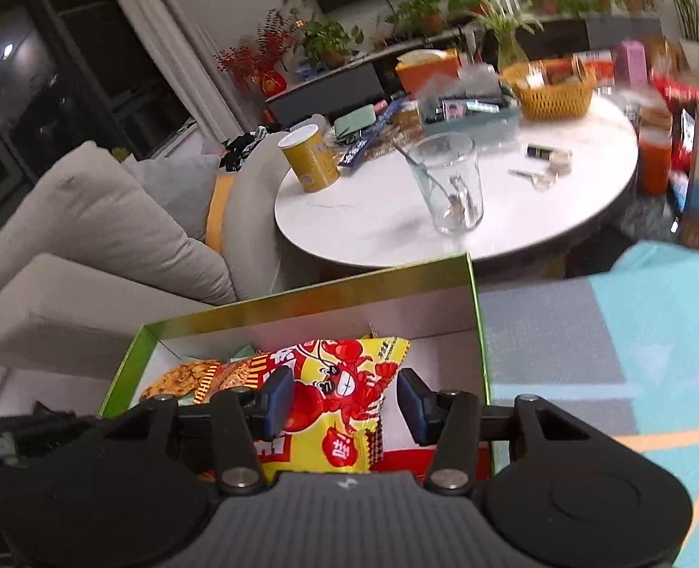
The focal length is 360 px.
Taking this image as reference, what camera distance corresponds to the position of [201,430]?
0.278 feet

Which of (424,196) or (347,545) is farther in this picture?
(424,196)

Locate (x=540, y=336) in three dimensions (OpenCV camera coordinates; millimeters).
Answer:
(129, 35, 214)

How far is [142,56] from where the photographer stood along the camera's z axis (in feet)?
4.946

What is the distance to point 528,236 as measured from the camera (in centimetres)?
40.6

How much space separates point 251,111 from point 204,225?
1.794 meters

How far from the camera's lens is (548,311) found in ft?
0.732

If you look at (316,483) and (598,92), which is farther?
(598,92)

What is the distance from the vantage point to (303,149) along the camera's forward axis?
0.651 m

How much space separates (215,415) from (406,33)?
2.181m

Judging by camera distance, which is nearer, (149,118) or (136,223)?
(136,223)

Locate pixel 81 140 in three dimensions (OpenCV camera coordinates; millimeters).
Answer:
(-1227, -667, 1192)

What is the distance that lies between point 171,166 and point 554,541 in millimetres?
704

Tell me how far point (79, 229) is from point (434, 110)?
0.636 meters

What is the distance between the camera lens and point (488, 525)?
0.042 metres

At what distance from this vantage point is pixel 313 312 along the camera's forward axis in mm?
252

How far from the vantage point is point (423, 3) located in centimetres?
148.6

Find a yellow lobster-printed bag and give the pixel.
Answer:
(341,392)
